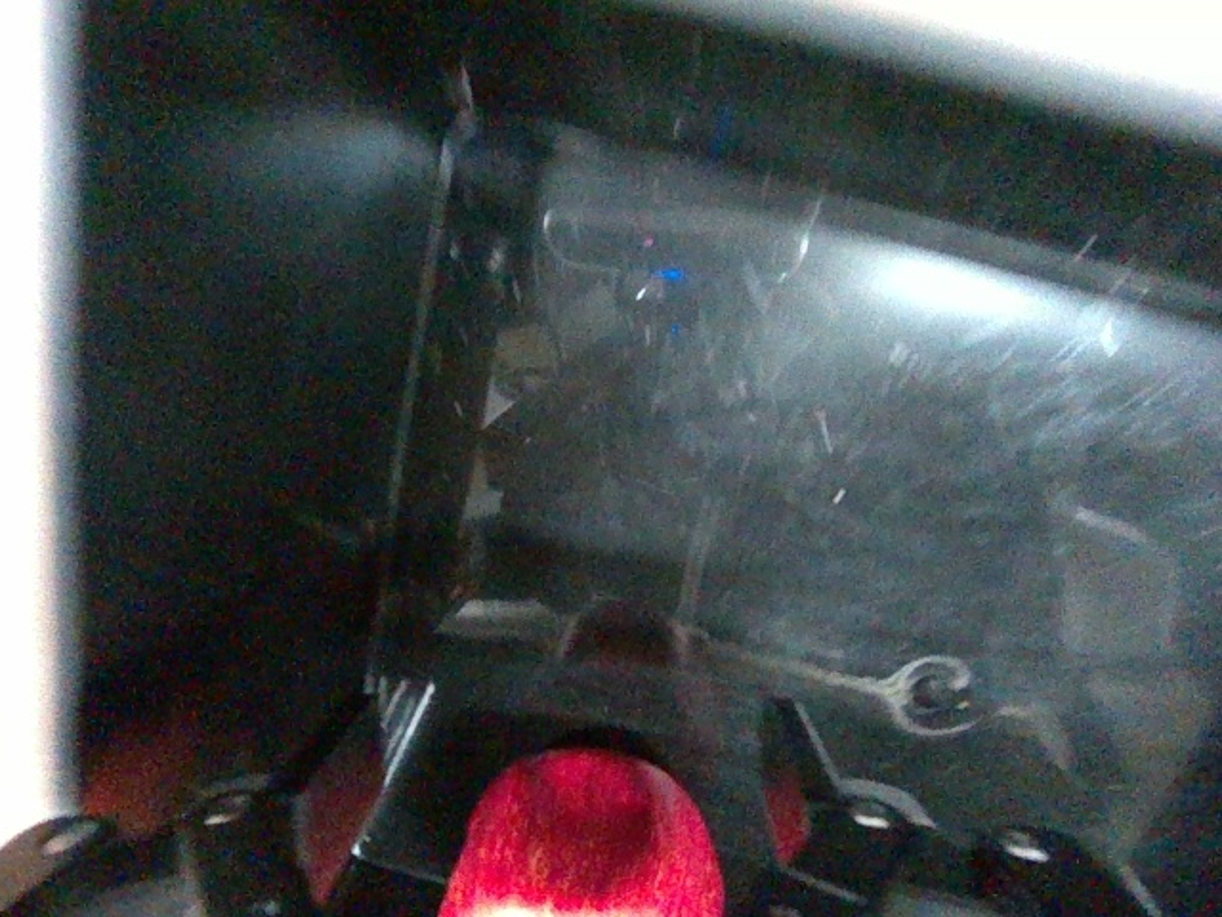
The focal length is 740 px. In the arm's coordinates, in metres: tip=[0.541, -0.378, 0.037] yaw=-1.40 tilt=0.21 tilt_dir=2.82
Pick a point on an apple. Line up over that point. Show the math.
Apple: at (592, 843)
Spot straight below the gripper: (593, 656)
Offset right in the image ≈ 0.005 m
Offset up in the image ≈ -0.025 m
Image right, in the arm's axes = (cos(yaw), sin(yaw)) = (cos(-1.40), sin(-1.40)) = (0.170, -0.985)
Image up, in the arm's axes = (-sin(yaw), cos(yaw)) = (0.985, 0.170)
Move = offset right × image right + offset up × image up = 0.005 × (0.170, -0.985) + (-0.025) × (0.985, 0.170) = (-0.024, -0.009) m
Target = tip + move = (0.541, -0.378) + (-0.024, -0.009) = (0.517, -0.387) m
Distance to move = √((-0.024)² + (-0.009)²) = 0.026 m
Already lined up (within 0.02 m)? 0.026 ≥ 0.02, so no
